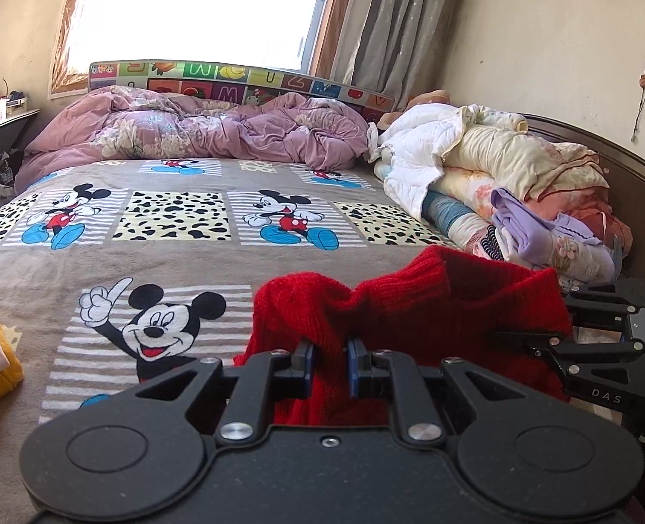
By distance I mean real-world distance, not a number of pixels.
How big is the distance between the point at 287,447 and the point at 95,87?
5.835 feet

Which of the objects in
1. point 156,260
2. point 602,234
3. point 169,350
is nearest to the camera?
point 169,350

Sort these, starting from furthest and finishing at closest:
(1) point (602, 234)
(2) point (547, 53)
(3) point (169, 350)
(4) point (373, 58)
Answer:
(4) point (373, 58) > (2) point (547, 53) > (1) point (602, 234) > (3) point (169, 350)

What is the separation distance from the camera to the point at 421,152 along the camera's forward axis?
1.043 metres

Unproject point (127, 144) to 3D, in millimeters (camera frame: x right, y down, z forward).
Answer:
(-778, -465, 1033)

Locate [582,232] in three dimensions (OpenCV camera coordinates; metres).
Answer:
(0.519, -0.060, 0.476)

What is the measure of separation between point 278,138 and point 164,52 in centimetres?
80.2

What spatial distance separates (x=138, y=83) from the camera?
1.197 meters

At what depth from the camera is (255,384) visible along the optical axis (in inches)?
3.15

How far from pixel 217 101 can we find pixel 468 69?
56.78 inches

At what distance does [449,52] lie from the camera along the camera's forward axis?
1.605 m

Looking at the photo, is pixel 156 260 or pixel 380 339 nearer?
pixel 380 339

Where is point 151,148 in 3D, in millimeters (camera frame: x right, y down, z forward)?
(-686, -451, 1082)

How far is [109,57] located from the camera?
3.558 ft

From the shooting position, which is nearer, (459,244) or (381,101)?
(459,244)

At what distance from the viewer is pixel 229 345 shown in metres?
0.408

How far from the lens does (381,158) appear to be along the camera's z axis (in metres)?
1.376

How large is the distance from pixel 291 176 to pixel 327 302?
109.3 cm

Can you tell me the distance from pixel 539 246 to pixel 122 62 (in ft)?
5.805

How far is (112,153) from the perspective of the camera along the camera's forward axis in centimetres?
100.0

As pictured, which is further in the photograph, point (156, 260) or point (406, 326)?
point (156, 260)

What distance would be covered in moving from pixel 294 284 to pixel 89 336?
386 mm

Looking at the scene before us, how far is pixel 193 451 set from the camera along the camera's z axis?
51 mm
